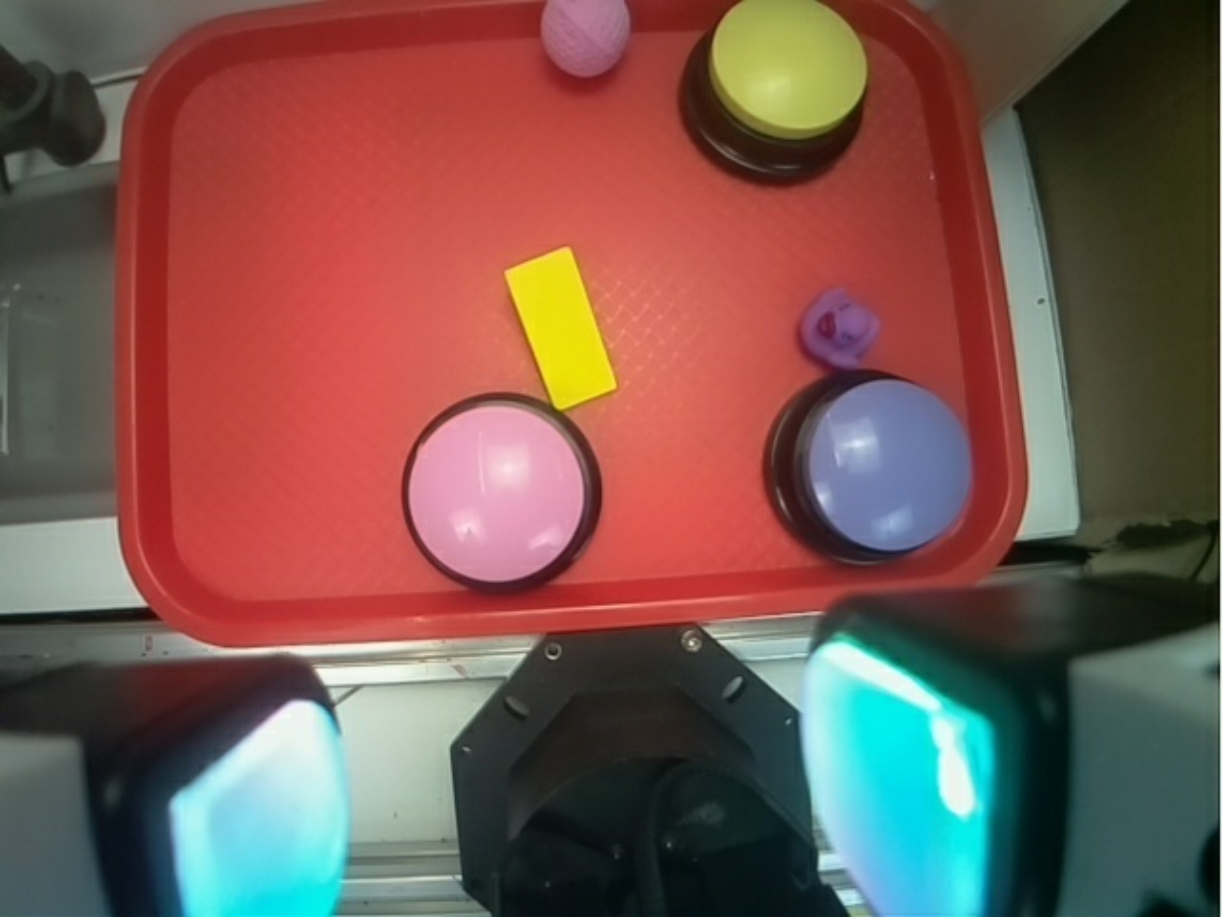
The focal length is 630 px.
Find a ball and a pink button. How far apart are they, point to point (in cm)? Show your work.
Ball: pixel (587, 31), depth ≈ 28.4 cm
Pink button: pixel (501, 490), depth ≈ 25.6 cm
Difference across the image ≈ 21.5 cm
Depth difference = 28.4 − 25.6 = 2.8 cm
Distance = √(difference across the image² + depth difference²) = √(21.5² + 2.8²) = 21.7 cm
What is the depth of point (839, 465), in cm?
25.9
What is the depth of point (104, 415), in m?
0.297
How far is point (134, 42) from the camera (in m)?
0.293
